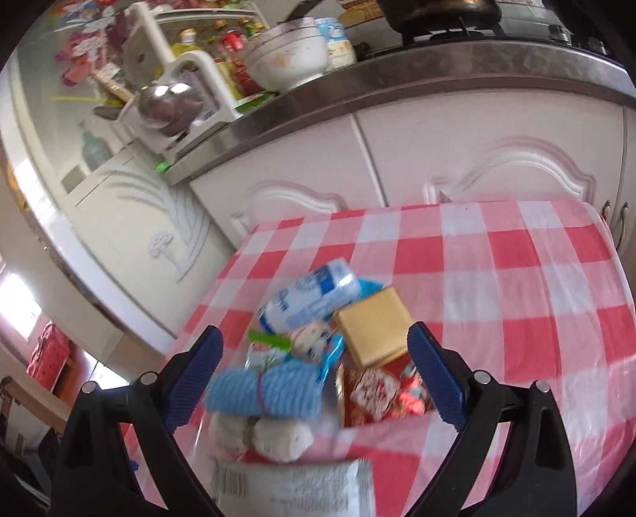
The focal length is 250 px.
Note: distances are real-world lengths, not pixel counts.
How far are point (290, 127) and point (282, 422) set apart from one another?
34.1cm

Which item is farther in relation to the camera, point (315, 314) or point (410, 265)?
point (410, 265)

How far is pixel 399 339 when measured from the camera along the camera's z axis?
0.182 meters

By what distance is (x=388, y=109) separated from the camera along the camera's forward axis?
0.793ft

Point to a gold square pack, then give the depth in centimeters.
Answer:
(376, 332), 18.9 centimeters

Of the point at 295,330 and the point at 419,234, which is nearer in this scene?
the point at 295,330

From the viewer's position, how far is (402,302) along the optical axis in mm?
201

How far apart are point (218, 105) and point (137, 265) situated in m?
0.397

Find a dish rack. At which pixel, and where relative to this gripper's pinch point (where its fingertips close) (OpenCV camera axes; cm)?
[220, 88], offset (-14.3, -29.5, 15.3)

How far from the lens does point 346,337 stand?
0.195m

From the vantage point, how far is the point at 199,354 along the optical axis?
86 millimetres

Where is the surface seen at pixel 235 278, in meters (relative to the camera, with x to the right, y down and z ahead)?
(-0.128, 0.032, 0.380)

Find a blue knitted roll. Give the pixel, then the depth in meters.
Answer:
(264, 391), 0.157 meters

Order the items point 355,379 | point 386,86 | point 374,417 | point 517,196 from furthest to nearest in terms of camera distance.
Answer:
point 517,196 > point 386,86 > point 355,379 > point 374,417

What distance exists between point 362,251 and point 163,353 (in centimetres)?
51.6

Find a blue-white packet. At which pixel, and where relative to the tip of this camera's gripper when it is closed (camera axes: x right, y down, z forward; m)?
(308, 296), offset (-0.007, -0.005, 0.077)

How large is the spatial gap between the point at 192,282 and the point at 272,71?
0.537 metres

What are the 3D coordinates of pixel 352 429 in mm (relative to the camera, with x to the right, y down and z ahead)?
(30, 132, 154)

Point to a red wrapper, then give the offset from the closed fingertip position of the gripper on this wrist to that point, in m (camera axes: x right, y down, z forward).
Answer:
[381, 393], offset (0.047, 0.060, 0.023)

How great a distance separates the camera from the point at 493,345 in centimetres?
14.7

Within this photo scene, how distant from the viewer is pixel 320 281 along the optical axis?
0.207 metres

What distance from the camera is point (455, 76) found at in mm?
161
